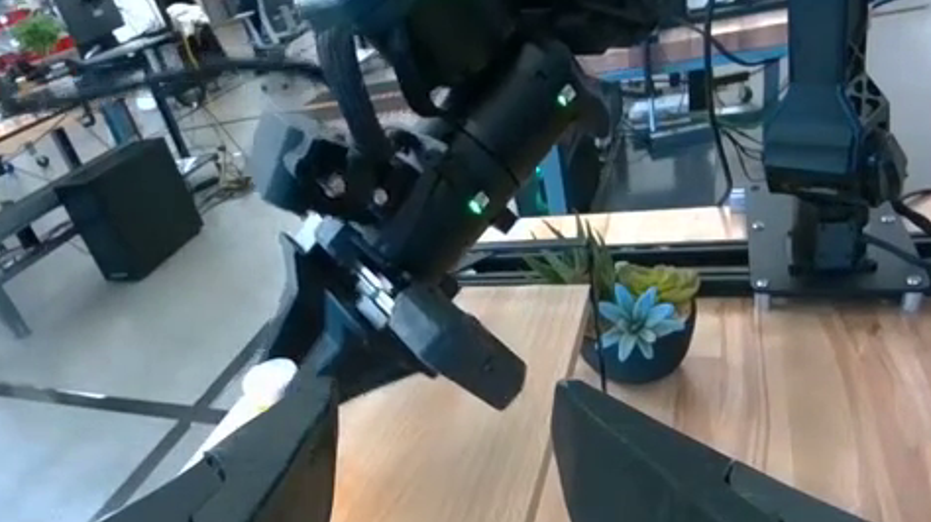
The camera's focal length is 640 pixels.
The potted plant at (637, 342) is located 0.392 m from the end effector's fingertips.
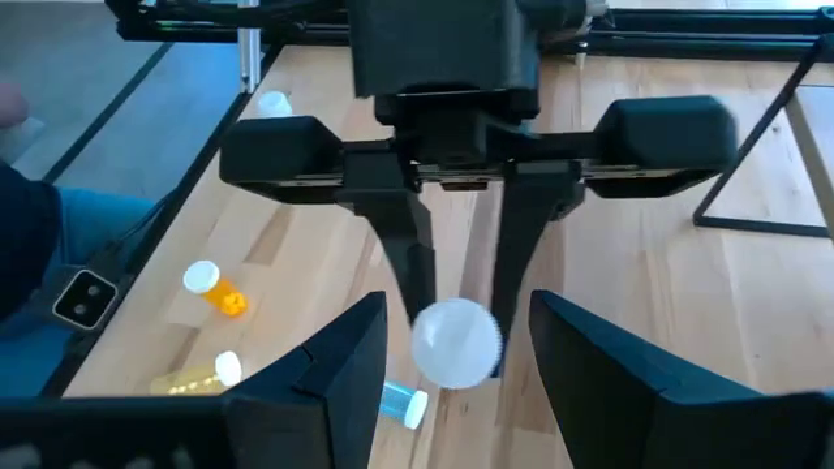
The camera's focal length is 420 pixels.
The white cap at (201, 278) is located 0.288 m from the end effector's fingertips.
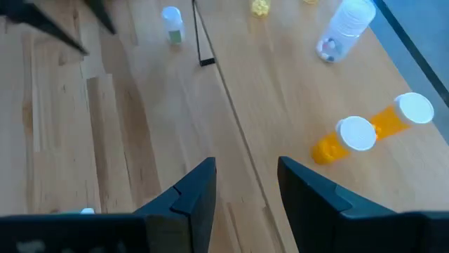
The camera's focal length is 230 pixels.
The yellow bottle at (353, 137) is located 0.094 m from the end effector's fingertips.
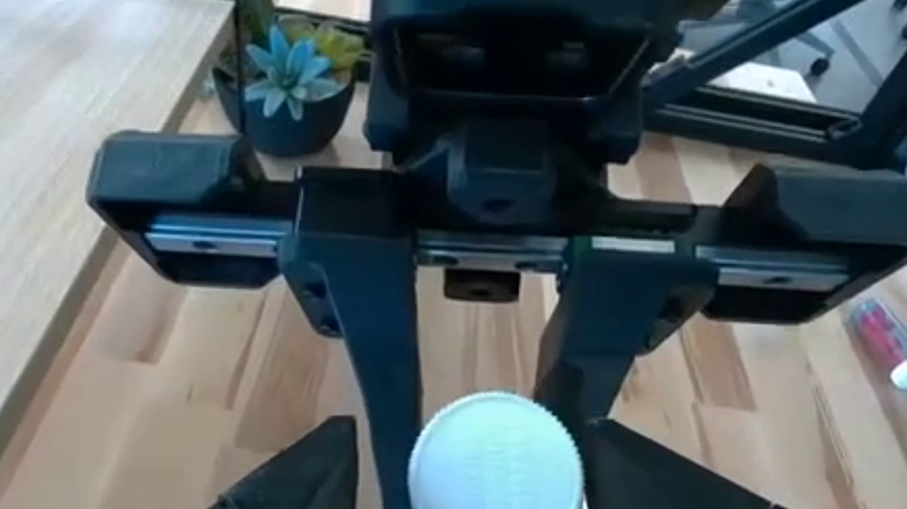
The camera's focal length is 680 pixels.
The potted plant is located 0.382 m from the end effector's fingertips.
